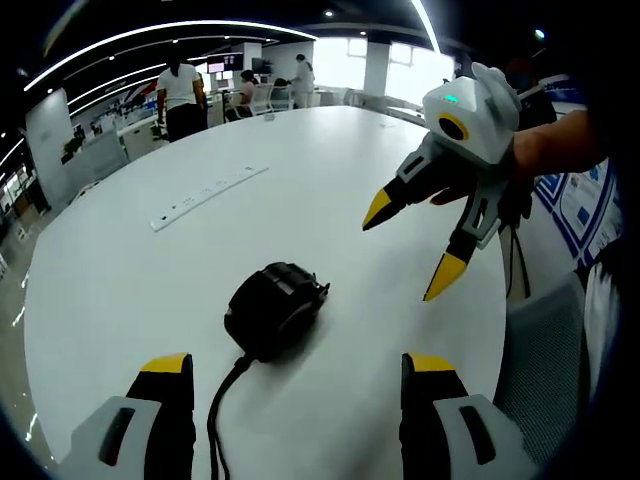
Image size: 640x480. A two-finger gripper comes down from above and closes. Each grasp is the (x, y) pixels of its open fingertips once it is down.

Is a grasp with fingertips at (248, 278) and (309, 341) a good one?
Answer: Yes

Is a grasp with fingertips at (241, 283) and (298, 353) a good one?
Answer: Yes

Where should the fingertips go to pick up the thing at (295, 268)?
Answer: [[246, 276], [313, 342]]

